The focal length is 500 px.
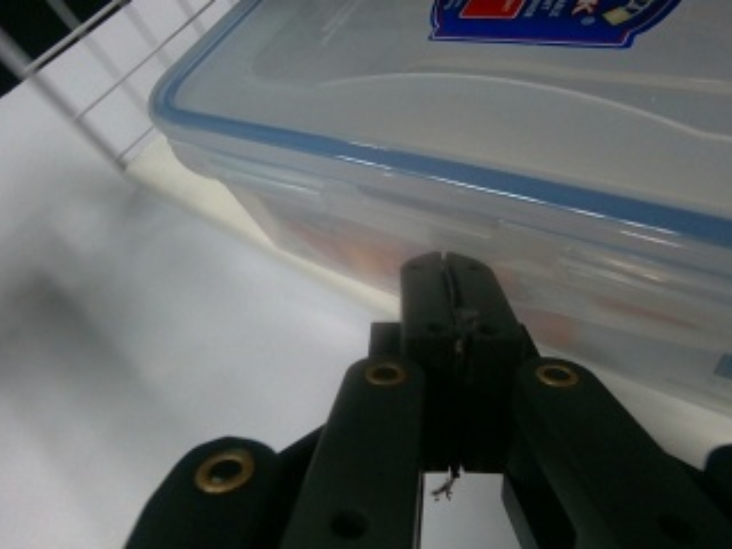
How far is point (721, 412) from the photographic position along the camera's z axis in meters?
0.10

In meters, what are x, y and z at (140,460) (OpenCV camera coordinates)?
(-0.077, 0.064, 0.175)

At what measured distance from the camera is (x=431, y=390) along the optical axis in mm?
80

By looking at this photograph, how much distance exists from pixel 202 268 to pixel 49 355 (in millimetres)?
75

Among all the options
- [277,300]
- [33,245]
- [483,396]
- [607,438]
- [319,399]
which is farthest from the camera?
[33,245]

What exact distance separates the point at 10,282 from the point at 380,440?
0.27m

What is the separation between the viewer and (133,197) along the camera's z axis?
26.6 centimetres

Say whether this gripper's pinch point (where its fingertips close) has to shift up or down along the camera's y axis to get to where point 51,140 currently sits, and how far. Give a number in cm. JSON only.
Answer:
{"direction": "up", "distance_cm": 9.4}

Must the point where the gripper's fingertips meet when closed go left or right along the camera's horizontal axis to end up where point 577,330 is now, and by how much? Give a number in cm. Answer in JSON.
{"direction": "right", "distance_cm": 3.3}

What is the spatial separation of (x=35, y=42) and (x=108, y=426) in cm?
42.8

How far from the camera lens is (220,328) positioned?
0.20 meters

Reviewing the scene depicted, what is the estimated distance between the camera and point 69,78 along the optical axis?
1.255 ft

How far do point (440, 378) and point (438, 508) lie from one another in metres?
0.07

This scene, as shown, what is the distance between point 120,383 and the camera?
0.20 metres

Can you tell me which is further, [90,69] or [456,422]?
[90,69]

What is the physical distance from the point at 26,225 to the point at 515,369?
0.30m

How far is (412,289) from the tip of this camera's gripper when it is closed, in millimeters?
22

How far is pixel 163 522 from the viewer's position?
0.169 feet

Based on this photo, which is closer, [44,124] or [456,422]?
[456,422]

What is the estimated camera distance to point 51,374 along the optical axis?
0.21 meters

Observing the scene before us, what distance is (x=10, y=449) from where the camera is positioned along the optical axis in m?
0.20

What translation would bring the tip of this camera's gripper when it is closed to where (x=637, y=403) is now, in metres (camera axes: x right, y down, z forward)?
(0.051, 0.025, 0.005)

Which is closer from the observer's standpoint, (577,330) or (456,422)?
(456,422)

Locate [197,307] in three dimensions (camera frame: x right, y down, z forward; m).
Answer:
(-0.068, 0.014, 0.208)

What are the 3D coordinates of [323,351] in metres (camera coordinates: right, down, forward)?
(-0.015, 0.027, 0.176)

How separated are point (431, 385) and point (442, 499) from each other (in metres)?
0.07

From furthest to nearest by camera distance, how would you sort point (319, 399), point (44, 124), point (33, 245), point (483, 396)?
point (44, 124)
point (33, 245)
point (319, 399)
point (483, 396)
